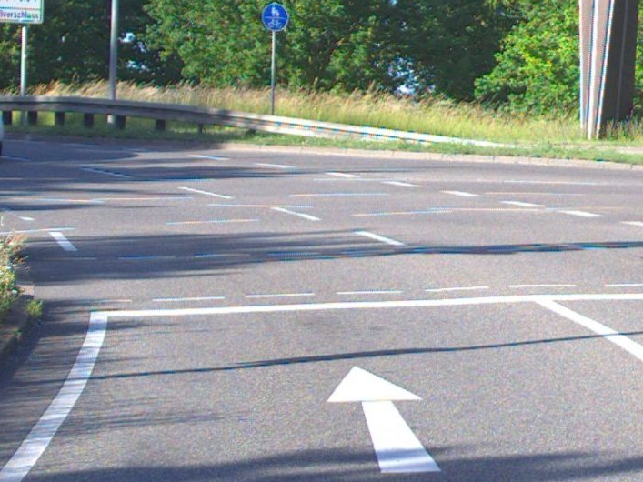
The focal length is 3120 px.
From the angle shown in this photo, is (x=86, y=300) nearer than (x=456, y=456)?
No

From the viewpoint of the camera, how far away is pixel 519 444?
13.9m

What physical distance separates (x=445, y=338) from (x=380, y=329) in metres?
1.03

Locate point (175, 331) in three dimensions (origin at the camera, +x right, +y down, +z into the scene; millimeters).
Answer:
(-962, 593, 20779)

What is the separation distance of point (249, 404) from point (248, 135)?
42517mm

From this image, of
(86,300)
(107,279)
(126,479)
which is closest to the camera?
(126,479)

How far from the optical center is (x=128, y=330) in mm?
20891

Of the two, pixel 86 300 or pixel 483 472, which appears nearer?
pixel 483 472

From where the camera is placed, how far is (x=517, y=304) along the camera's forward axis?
74.1 ft

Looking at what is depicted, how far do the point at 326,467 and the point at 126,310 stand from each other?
9.66 meters

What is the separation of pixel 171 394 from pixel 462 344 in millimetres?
3230

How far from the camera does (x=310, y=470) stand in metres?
13.2

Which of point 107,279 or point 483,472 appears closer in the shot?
point 483,472

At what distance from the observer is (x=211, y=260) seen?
28.4 meters

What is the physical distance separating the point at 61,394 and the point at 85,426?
1.72m

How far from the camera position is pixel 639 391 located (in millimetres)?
16147

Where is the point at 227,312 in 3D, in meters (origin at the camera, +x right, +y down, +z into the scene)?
(-0.67, 0.51, 22.64)

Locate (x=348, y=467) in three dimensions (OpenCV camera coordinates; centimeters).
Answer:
(12, 95, 1319)

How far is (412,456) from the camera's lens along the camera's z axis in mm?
13541

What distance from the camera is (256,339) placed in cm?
1997

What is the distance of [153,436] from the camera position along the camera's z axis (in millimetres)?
14466

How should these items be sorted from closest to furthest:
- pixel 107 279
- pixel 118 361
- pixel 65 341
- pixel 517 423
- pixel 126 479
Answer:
pixel 126 479
pixel 517 423
pixel 118 361
pixel 65 341
pixel 107 279

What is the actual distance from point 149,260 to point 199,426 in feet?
44.6
